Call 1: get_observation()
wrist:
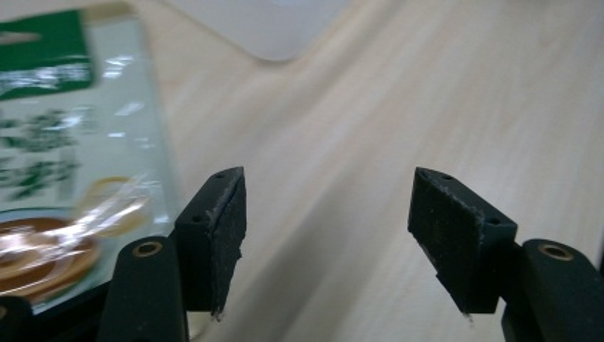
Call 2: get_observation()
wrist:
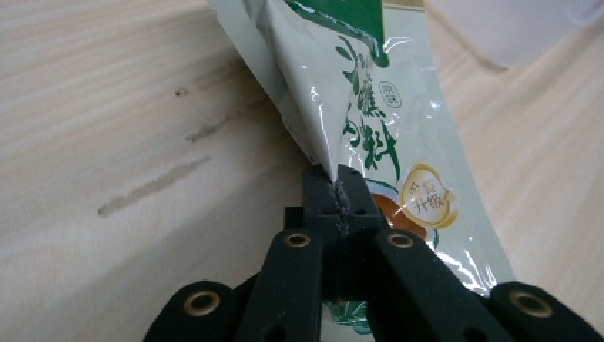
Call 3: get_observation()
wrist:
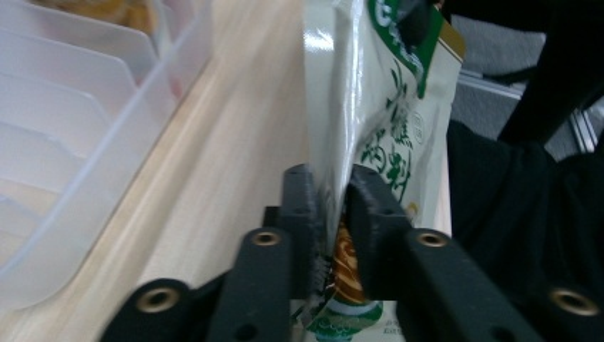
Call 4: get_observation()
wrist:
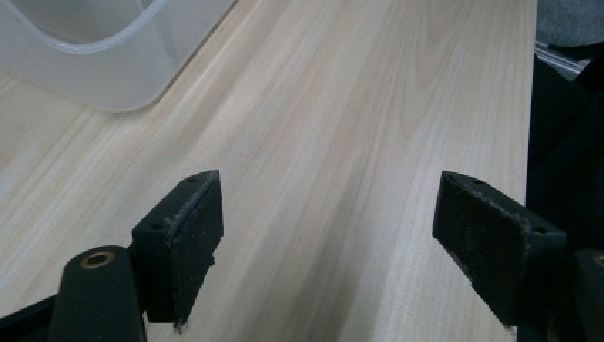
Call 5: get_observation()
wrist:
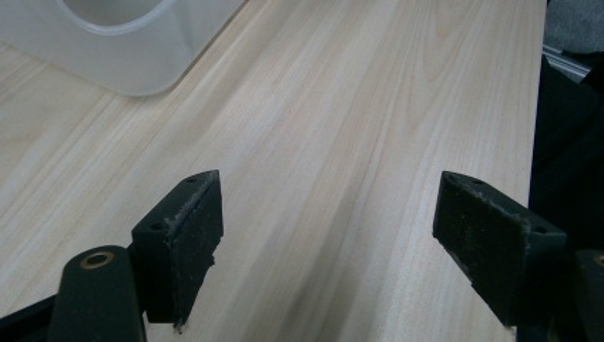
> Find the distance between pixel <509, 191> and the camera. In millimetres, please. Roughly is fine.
163
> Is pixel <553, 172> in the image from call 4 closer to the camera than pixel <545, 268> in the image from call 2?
no
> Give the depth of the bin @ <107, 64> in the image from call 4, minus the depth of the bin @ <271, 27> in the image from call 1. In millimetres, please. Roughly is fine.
-80
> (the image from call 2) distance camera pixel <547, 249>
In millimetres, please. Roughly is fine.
168
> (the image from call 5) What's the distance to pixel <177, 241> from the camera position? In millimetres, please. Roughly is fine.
68
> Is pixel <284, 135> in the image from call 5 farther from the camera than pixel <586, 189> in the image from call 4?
no
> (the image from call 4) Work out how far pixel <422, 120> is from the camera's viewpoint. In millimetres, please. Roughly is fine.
177
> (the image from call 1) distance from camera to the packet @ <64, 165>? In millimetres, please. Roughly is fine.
147
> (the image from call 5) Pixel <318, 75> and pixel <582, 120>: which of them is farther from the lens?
pixel <582, 120>
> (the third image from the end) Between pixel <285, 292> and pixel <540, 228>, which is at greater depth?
pixel <540, 228>
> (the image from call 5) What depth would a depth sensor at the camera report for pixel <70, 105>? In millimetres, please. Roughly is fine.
159
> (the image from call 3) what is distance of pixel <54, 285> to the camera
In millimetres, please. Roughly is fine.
140
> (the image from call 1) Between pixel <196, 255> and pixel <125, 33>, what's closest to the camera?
pixel <196, 255>
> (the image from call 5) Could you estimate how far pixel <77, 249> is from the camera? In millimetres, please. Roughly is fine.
131
